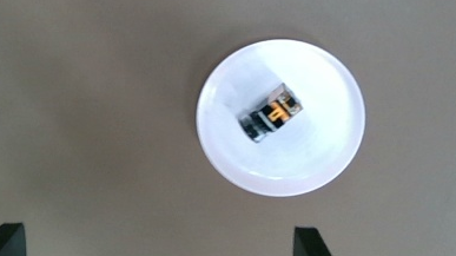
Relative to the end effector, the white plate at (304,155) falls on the right.
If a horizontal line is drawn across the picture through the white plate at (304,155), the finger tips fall below it.
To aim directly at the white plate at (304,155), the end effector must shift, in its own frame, down.
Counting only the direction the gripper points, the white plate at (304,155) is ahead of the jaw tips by 35.9 centimetres.
